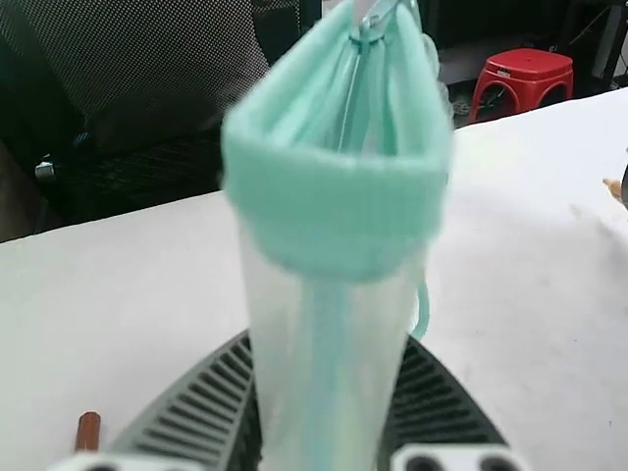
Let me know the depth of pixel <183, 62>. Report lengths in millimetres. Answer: 649 mm
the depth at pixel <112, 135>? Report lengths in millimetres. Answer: 691 mm
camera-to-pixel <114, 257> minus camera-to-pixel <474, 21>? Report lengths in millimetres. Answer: -1609 mm
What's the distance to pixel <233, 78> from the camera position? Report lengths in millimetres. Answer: 691 mm
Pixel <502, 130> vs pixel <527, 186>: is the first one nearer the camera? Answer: no
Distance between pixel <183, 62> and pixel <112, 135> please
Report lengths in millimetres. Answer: 162 mm
